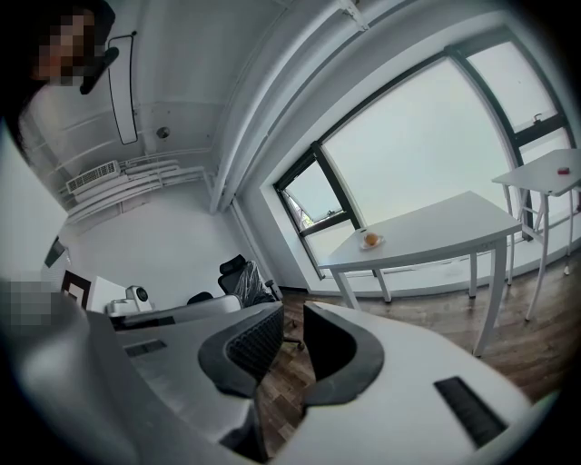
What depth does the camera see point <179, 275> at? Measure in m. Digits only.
1.81
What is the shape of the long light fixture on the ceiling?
The light fixture is a long, narrow rectangle.
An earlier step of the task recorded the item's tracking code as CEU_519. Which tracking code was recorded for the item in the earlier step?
The recorded tracking code was CEU_519.
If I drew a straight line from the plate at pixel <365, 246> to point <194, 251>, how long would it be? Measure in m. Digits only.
2.47
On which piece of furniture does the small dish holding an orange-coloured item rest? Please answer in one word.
Table
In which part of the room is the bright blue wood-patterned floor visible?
The floor is brown, not blue.
